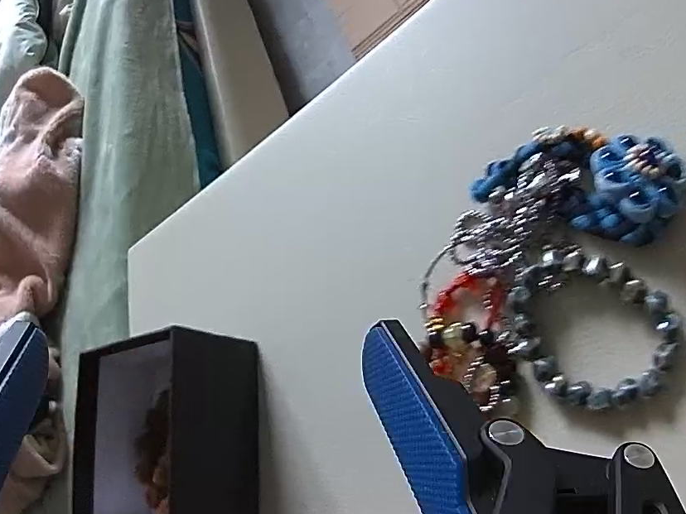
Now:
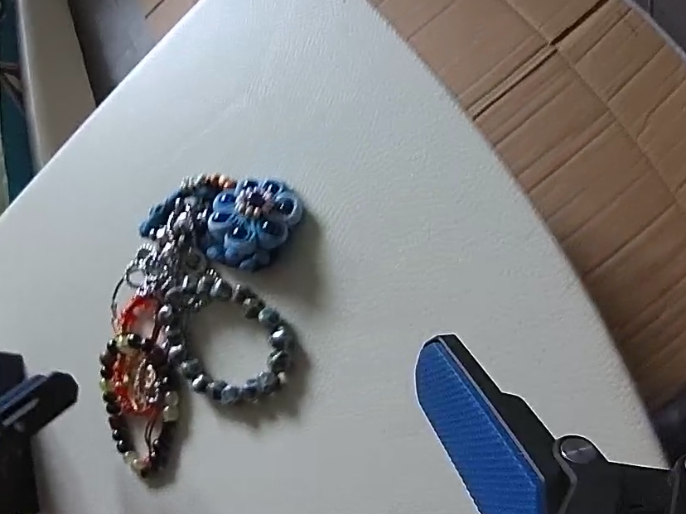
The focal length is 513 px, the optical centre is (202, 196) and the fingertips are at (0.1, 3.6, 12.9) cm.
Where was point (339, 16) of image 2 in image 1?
out of view
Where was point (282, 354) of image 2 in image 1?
[673, 349]
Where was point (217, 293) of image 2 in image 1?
[592, 272]
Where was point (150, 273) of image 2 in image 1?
[488, 246]
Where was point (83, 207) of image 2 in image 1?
[349, 164]
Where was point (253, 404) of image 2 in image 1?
[620, 410]
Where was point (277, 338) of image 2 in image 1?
[665, 330]
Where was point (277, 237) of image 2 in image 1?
[675, 205]
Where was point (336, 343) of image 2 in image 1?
out of view
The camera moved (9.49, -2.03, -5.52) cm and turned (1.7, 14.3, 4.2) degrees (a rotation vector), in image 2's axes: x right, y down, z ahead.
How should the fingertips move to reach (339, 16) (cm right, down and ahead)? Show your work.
Match in image 1: out of view, so can't triangulate
Estimated depth ≈ 22.5 cm
Right of the camera ≈ 6.5 cm
Down from the camera ≈ -8.5 cm
Offset = (right, down, depth) - fingertips = (6.5, -8.5, 22.5) - (0.1, 3.6, 12.9) = (6.4, -12.1, 9.6) cm
Between the fingers? no
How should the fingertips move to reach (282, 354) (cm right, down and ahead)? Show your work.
Match in image 1: (673, 349)
Lens distortion: too large to triangulate
Estimated depth ≈ 19.7 cm
Right of the camera ≈ 3.2 cm
Down from the camera ≈ 6.3 cm
Offset = (right, down, depth) - fingertips = (3.2, 6.3, 19.7) - (0.1, 3.6, 12.9) = (3.1, 2.7, 6.8) cm
Between the fingers? no
